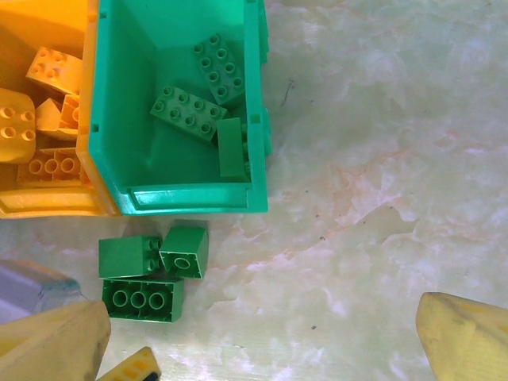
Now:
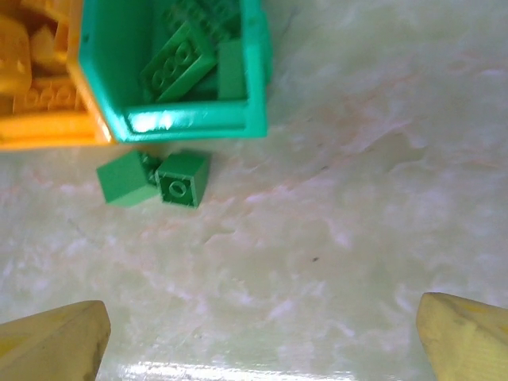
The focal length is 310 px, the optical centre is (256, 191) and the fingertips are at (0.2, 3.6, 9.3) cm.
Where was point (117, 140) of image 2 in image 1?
[122, 213]
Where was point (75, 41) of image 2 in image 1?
[85, 132]
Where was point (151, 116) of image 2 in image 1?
[155, 194]
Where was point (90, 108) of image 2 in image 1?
[96, 187]
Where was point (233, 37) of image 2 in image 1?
[232, 114]
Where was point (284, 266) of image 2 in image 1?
[284, 333]
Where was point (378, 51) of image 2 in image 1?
[370, 127]
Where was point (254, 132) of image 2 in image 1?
[256, 209]
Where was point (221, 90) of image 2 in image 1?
[221, 170]
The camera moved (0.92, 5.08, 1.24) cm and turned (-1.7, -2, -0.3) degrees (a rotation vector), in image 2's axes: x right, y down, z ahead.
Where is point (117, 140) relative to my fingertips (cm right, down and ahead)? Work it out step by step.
In image 1: (122, 213)
Lens distortion: small
Without the rotation = (122, 213) rotated by (1.7, 2, 0.3) degrees = (135, 203)
Parallax in y = 203 − 140 = 63 px
Pixels from centre = 203 − 191 = 12 px
Depth = (focal length × move down − pixels from centre × move ahead) ÷ parallax = (310 × 5.08 − 12 × 1.24) ÷ 63 = (1574.8 − 14.88) ÷ 63 = 1559.92 ÷ 63 = 24.8 cm
Right of the camera = (x − centre x) × depth ÷ focal length = (117 − 256) × 24.8 ÷ 310 = -11.1 cm
Down from the camera = (y − centre y) × depth ÷ focal length = (140 − 191) × 24.8 ÷ 310 = -4.1 cm
From the fingertips = (right, down, depth) − fingertips = (-11.1, -4.1, 24.8) − (0.2, 3.6, 9.3) = (-11.3, -7.7, 15.5) cm
Between the fingers? no
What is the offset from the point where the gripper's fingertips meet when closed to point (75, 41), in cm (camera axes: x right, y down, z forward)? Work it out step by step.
In image 1: (85, 132)
Lens distortion: small
Without the rotation = (85, 132) rotated by (1.7, 2, 0.3) degrees = (98, 123)
Parallax in y = 123 − 41 = 82 px
Pixels from centre = 123 − 191 = -68 px
Depth = (focal length × move down − pixels from centre × move ahead) ÷ parallax = (310 × 5.08 − (-68) × 1.24) ÷ 82 = (1574.8 − (-84.32)) ÷ 82 = 1659.12 ÷ 82 = 20.2 cm
Right of the camera ≈ -12.0 cm
Down from the camera ≈ -9.8 cm
From the fingertips = (right, down, depth) − fingertips = (-12.0, -9.8, 20.2) − (0.2, 3.6, 9.3) = (-12.2, -13.4, 10.9) cm
Between the fingers? no
